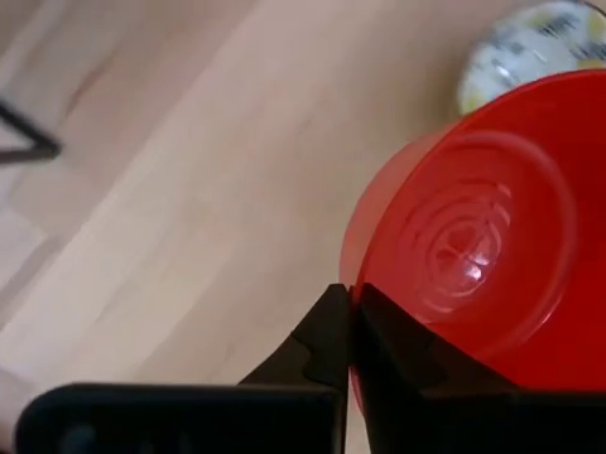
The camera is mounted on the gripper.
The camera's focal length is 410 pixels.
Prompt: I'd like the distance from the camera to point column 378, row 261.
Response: It's about 13.8cm away.

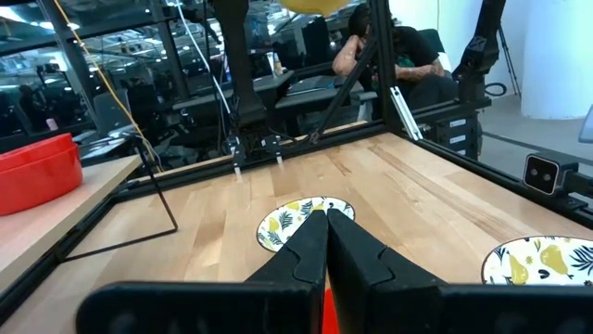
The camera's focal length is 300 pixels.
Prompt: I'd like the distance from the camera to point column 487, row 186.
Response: It's about 45.0cm away.

